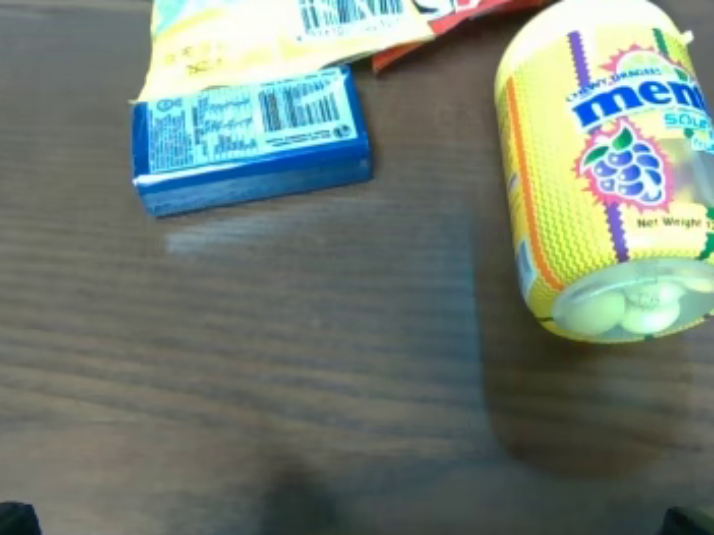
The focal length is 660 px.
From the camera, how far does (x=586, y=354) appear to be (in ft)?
0.639

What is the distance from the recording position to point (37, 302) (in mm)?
214

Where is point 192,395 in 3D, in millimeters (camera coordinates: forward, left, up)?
(194, 49, -38)

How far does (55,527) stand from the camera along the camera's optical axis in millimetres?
175

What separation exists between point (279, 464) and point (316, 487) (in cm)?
1.2

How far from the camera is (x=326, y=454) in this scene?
0.600 ft

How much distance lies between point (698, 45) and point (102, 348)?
0.803ft

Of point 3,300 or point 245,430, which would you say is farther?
point 3,300

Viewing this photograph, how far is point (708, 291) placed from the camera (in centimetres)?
16.0

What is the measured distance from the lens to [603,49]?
0.180 m

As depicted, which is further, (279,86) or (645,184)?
(279,86)

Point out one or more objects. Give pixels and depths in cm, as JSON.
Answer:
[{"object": "blue packet", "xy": [251, 135], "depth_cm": 21.8}, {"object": "yellow bottle", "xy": [621, 165], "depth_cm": 16.0}]

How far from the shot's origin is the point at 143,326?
0.208 m

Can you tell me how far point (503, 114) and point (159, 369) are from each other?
12.9cm

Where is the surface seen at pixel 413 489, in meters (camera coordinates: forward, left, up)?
(0.177, -0.015, -0.060)

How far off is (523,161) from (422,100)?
81 mm

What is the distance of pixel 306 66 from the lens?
235mm
